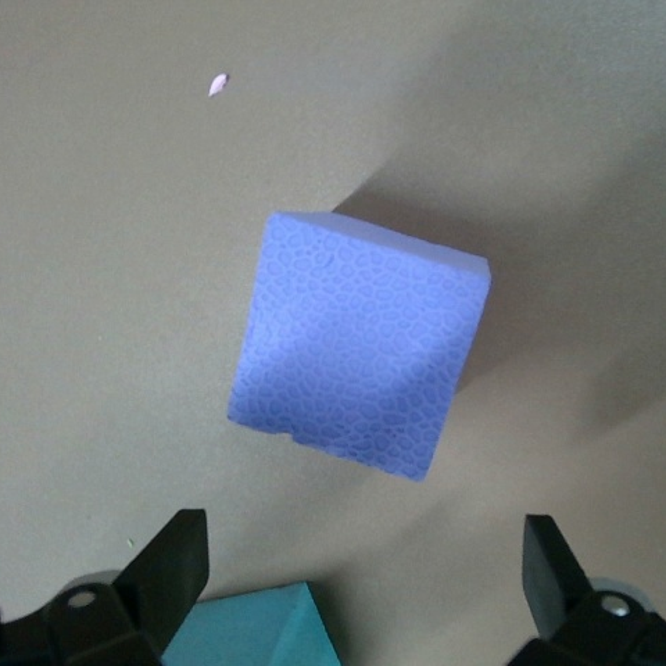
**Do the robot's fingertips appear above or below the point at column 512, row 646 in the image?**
above

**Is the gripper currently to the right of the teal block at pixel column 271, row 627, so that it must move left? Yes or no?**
yes

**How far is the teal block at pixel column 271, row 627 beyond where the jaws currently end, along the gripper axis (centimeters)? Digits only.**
4.3

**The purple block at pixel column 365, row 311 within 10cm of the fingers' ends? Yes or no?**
yes

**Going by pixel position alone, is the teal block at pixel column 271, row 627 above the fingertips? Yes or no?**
no

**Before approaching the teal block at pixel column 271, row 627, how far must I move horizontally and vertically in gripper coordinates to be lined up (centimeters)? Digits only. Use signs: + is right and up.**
[-4.1, -5.6]

